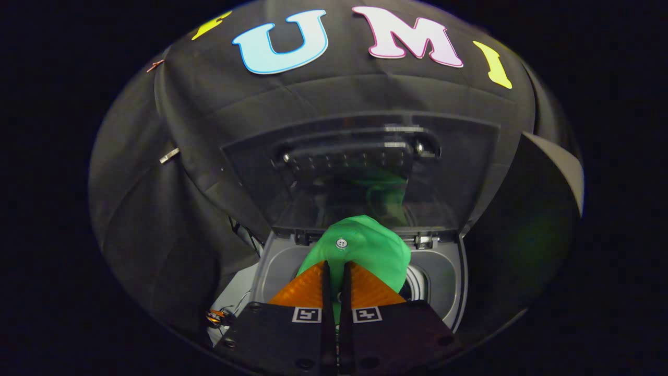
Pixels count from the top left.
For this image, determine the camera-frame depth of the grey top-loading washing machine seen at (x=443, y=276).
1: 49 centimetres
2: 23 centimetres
2
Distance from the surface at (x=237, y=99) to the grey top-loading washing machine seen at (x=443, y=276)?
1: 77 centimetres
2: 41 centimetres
1
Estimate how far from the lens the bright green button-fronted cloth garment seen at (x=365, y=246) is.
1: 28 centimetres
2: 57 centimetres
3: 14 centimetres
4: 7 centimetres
3
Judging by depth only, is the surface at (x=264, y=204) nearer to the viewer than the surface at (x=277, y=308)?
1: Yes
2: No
2
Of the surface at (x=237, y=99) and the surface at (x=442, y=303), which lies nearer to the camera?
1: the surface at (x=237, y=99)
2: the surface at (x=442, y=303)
2
